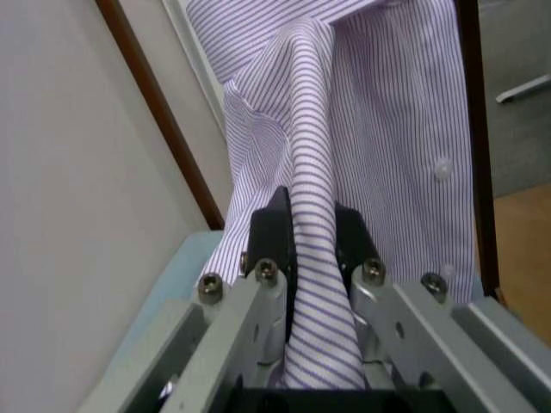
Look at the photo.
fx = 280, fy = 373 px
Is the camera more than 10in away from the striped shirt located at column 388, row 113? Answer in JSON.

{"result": false}

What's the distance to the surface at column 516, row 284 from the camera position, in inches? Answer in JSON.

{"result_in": 39.9}

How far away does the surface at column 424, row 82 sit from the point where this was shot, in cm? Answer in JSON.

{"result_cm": 17.6}

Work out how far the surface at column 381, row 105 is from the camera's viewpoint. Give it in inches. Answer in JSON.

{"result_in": 7.4}

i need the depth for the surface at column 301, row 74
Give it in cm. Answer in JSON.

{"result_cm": 14.7}

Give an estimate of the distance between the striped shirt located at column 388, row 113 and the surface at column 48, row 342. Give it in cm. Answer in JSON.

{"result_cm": 59.2}

